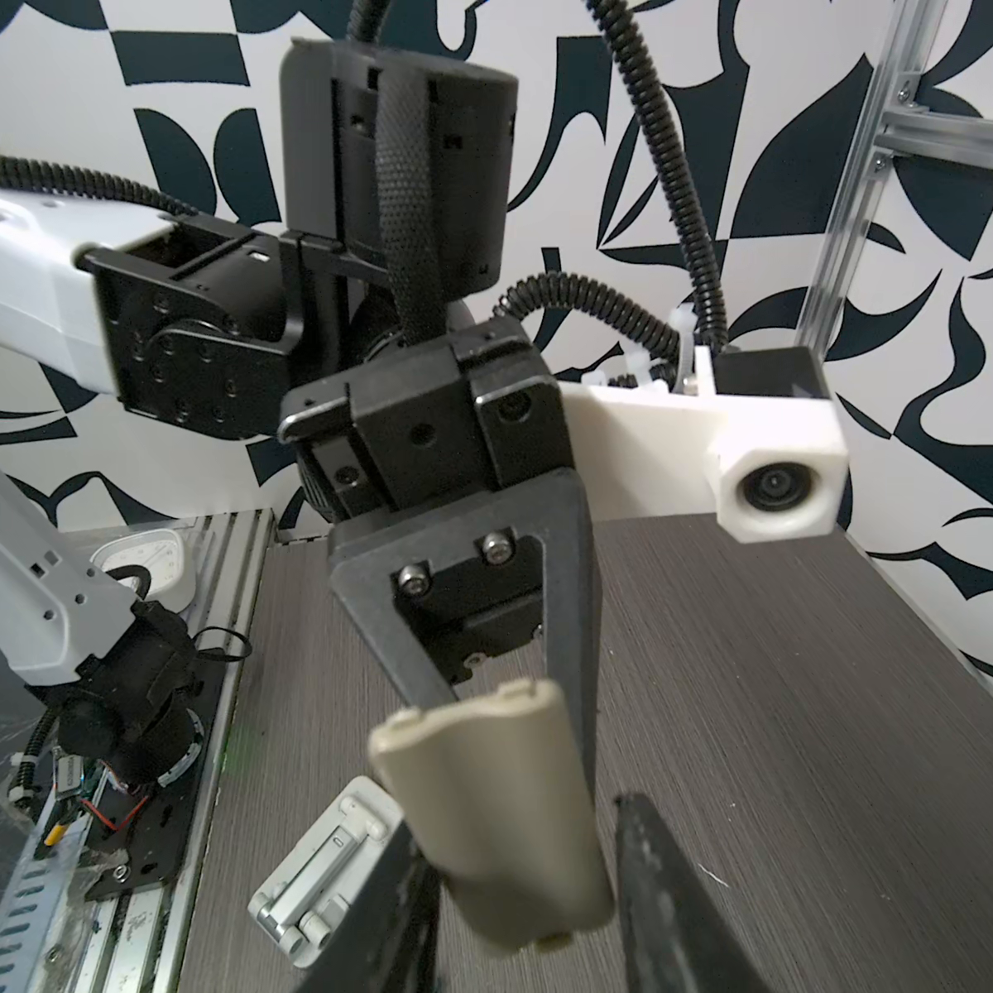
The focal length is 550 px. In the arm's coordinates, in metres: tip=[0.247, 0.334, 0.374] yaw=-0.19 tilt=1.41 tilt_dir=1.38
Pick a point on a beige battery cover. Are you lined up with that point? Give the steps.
Beige battery cover: pixel (478, 763)
Going straight down, the gripper lands at: (526, 819)
Error right in the picture ≈ -0.007 m
Error up in the picture ≈ -0.007 m, ignoring height (the point only appears above the landing spot because of the viewpoint)
Picture right, in the arm's axes = (cos(yaw), sin(yaw)) = (cos(-0.19), sin(-0.19)) = (0.982, -0.189)
Picture up, in the arm's axes = (-sin(yaw), cos(yaw)) = (0.189, 0.982)
Move = error right * picture right + error up * picture up = -0.007 * (0.982, -0.189) + (-0.007) * (0.189, 0.982) = (-0.008, -0.006) m
New position = tip + move = (0.247, 0.334) + (-0.008, -0.006) = (0.239, 0.328) m
Length of the move = sqrt((-0.008)^2 + (-0.006)^2) = 0.010 m
Lined up (within 0.02 m)? 0.010 < 0.02, so yes
